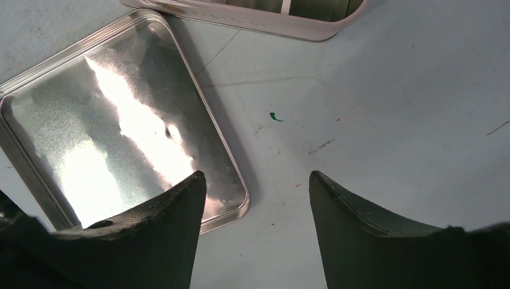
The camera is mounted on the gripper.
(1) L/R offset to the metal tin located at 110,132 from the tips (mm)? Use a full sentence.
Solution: Seen from the wrist camera, the metal tin located at 110,132 is offset from the fingertips by 128 millimetres to the left.
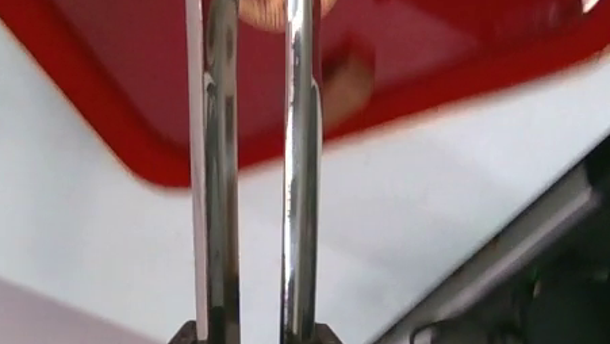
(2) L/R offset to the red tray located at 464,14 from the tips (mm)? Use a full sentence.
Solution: Seen from the wrist camera, the red tray located at 464,14 is offset from the fingertips by 82 millimetres to the right.
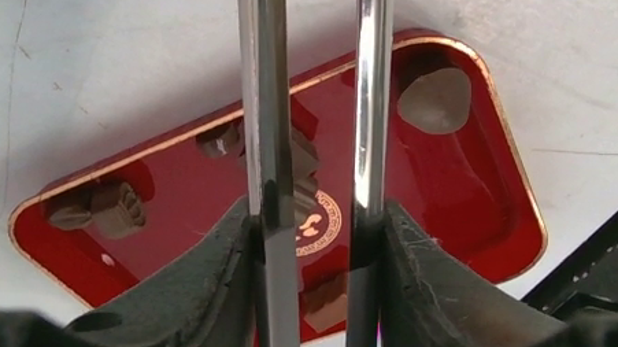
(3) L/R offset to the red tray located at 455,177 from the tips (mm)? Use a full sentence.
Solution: Seen from the wrist camera, the red tray located at 455,177 is offset from the fingertips by 68 millimetres to the right.
